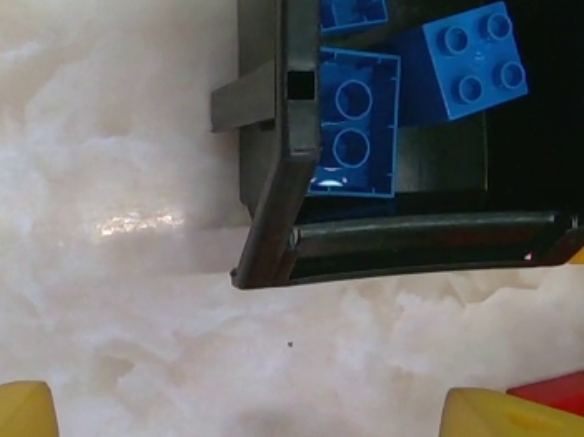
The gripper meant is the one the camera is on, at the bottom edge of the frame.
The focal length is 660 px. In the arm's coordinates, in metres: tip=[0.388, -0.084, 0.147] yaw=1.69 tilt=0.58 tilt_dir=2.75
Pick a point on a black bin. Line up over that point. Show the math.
Black bin: pixel (280, 193)
Spot straight below the gripper: (127, 295)
Error right in the image ≈ 0.028 m
Error up in the image ≈ 0.034 m
Image right, in the arm's axes = (cos(yaw), sin(yaw)) = (cos(1.69), sin(1.69)) = (-0.119, 0.993)
Image up, in the arm's axes = (-sin(yaw), cos(yaw)) = (-0.993, -0.119)
Move = error right × image right + error up × image up = 0.028 × (-0.119, 0.993) + 0.034 × (-0.993, -0.119) = (-0.037, 0.024) m
New position = tip + move = (0.388, -0.084) + (-0.037, 0.024) = (0.351, -0.060) m
Distance to move = √((-0.037)² + 0.024²) = 0.044 m
Lined up already (within 0.02 m)? 0.044 ≥ 0.02, so no
